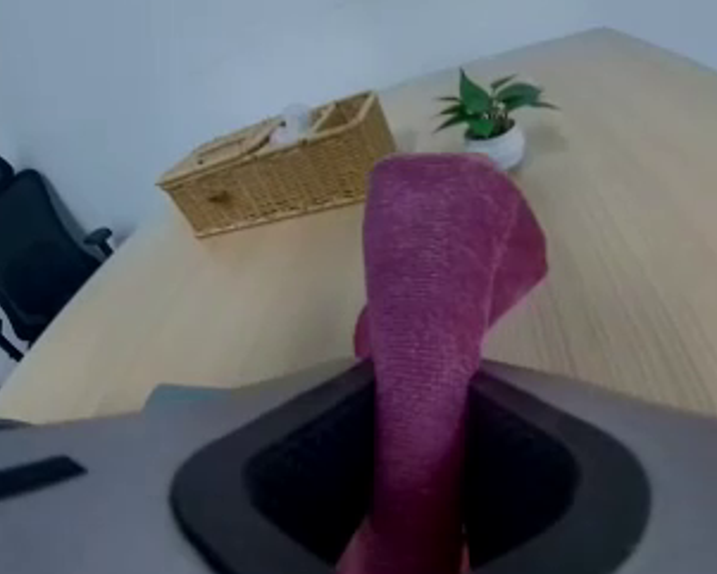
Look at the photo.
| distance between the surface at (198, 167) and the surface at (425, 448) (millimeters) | 432 |
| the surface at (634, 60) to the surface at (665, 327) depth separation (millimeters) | 206 |
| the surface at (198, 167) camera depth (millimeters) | 418 |
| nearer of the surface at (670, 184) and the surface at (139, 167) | surface at (670, 184) |
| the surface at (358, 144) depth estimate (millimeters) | 353 |
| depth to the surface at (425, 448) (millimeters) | 90 |
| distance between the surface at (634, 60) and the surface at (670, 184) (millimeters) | 346 |
